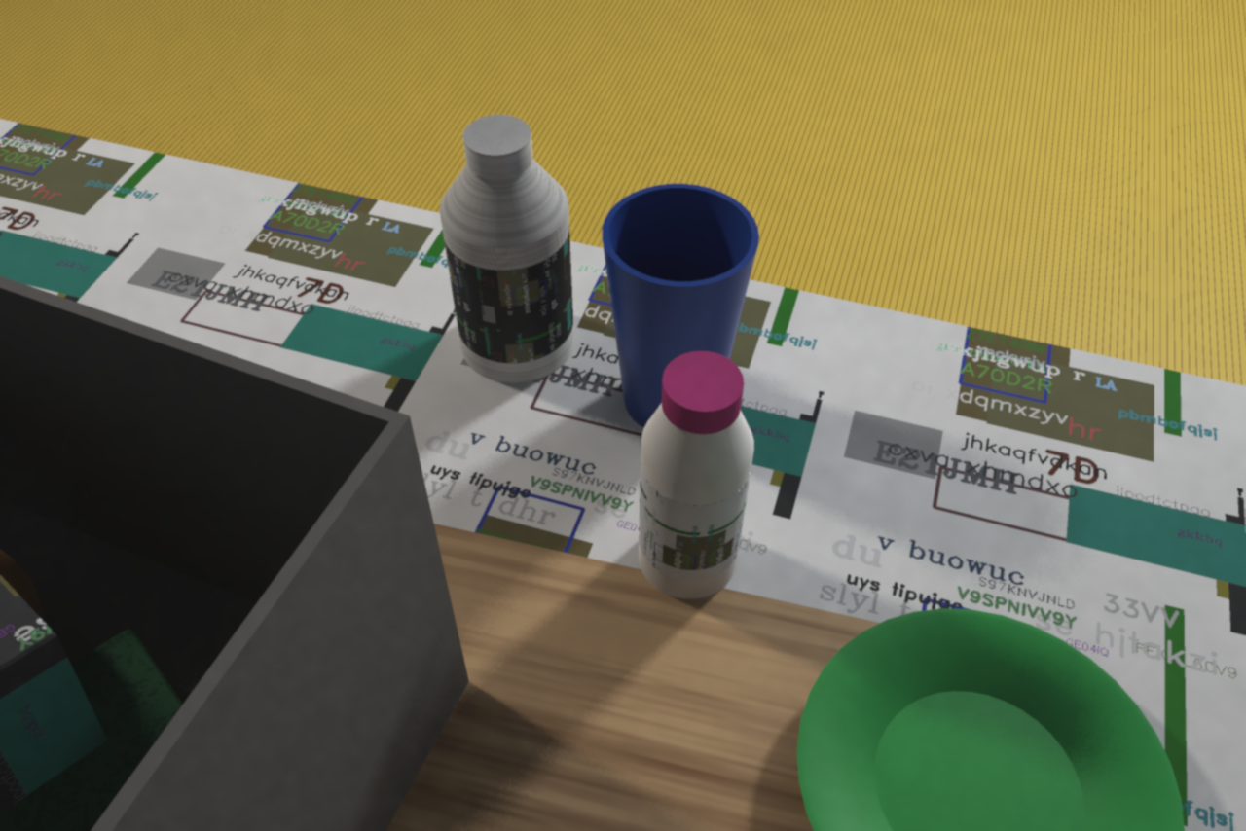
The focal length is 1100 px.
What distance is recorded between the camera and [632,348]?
0.50 metres

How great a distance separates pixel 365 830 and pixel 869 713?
198mm

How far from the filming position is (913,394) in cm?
56.0

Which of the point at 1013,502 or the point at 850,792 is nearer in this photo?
the point at 850,792

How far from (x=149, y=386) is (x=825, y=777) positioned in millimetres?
281

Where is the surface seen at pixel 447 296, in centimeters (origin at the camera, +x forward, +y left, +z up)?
(60.5, 9.7, 6.6)

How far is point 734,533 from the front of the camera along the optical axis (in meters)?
0.46

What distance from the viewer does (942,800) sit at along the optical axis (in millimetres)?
419

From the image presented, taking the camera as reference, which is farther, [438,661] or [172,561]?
[172,561]

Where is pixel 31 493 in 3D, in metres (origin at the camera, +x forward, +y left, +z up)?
(0.488, 0.263, -0.035)

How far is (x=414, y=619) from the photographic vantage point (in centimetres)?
37.6

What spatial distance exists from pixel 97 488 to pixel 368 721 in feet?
0.57

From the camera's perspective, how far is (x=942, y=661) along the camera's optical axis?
45.0cm

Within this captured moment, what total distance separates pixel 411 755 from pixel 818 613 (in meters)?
0.18

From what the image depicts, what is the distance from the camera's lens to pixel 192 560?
18.44 inches

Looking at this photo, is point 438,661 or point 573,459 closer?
point 438,661

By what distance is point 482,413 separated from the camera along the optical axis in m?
0.55

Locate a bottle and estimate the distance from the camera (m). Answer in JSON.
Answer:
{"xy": [508, 256], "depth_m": 0.498}
